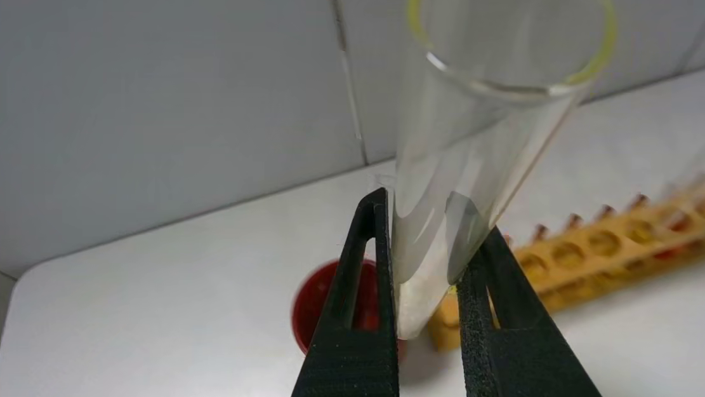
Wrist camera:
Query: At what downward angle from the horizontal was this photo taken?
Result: 55°
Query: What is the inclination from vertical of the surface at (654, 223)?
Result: 86°
